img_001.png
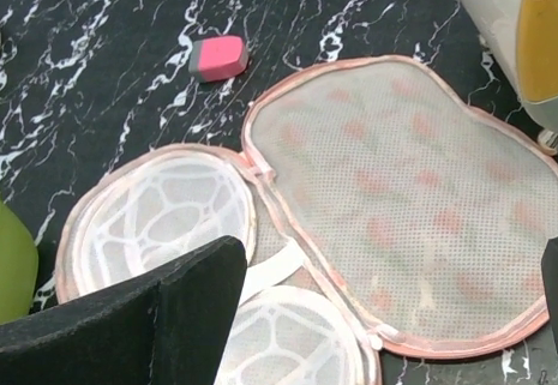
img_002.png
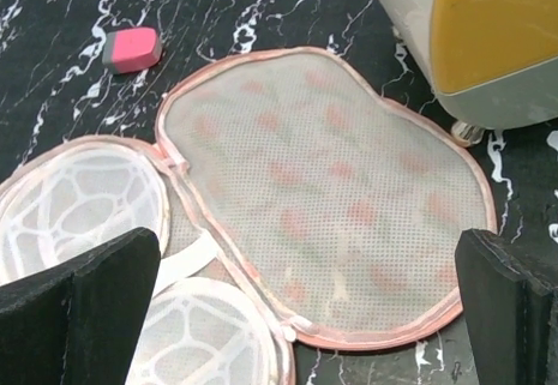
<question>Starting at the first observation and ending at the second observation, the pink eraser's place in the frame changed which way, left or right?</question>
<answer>Left.</answer>
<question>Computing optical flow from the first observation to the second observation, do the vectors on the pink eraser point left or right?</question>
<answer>Left.</answer>
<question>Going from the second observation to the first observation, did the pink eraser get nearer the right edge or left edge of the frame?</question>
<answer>Right edge.</answer>
